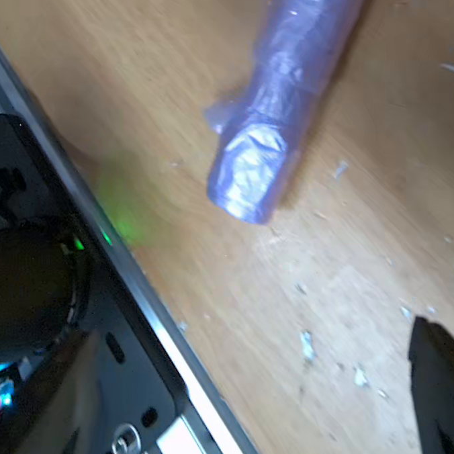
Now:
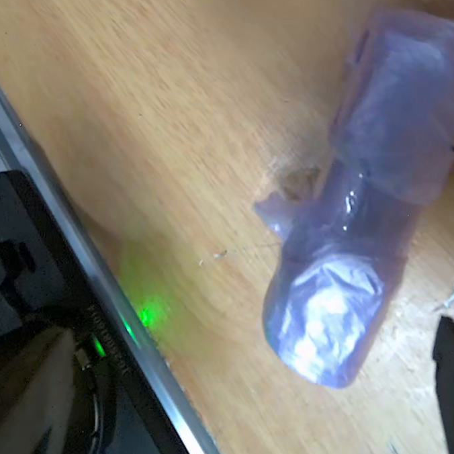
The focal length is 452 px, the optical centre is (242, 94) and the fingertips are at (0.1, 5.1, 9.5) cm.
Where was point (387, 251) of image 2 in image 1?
[289, 123]
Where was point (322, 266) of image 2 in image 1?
[246, 134]
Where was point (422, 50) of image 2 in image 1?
out of view
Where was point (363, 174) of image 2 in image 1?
[274, 71]
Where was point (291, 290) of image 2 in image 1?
[225, 154]
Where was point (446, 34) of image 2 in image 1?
out of view
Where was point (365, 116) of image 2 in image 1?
[275, 34]
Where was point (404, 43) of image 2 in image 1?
out of view
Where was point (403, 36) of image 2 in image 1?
out of view
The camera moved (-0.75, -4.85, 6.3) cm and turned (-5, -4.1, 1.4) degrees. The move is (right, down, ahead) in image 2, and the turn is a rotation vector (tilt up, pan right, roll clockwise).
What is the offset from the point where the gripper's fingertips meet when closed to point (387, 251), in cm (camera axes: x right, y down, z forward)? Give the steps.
Same point in image 1: (289, 123)
Lens distortion: small
Without the rotation = (289, 123) rotated by (5, 4.1, -1.4) degrees = (322, 82)
Disparity in y = 82 - 251 = -169 px
Pixels from centre = 82 - 94 = -12 px
Depth = (focal length × move down - pixels from centre × move ahead) / disparity = (452 × (-4.85) - (-12) × 6.3) / (-169) = (-2192.2 - (-75.6)) / (-169) = -2116.6 / (-169) = 12.5 cm
Right of the camera ≈ 4.0 cm
Down from the camera ≈ 4.0 cm
From the fingertips = (right, down, depth) - fingertips = (4.0, 4.0, 12.5) - (0.1, 5.1, 9.5) = (3.9, -1.1, 3.0) cm
Between the fingers? no
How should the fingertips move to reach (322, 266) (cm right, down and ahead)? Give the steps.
Same point in image 1: (246, 134)
Lens distortion: small
Without the rotation = (246, 134) rotated by (5, 4.1, -1.4) degrees = (279, 94)
Disparity in y = 94 - 266 = -172 px
Pixels from centre = 94 - 94 = 0 px
Depth = (focal length × move down - pixels from centre × move ahead) / disparity = (452 × (-4.85) - 0 × 6.3) / (-172) = (-2192.2 - 0) / (-172) = -2192.2 / (-172) = 12.7 cm
Right of the camera ≈ 2.3 cm
Down from the camera ≈ 4.5 cm
From the fingertips = (right, down, depth) - fingertips = (2.3, 4.5, 12.7) - (0.1, 5.1, 9.5) = (2.2, -0.6, 3.2) cm
Between the fingers? no
